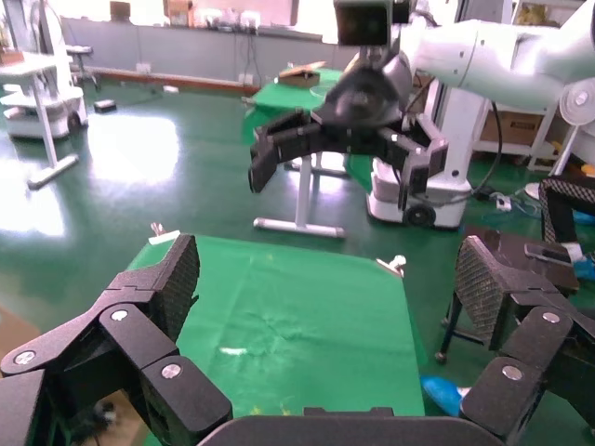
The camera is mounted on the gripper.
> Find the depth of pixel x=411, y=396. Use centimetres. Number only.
61
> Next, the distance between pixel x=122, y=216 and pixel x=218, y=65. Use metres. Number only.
2.76
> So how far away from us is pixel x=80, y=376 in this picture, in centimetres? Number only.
10
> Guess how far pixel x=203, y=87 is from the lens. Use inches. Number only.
180
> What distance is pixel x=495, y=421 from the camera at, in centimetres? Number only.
7
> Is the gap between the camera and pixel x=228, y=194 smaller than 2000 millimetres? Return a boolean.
False
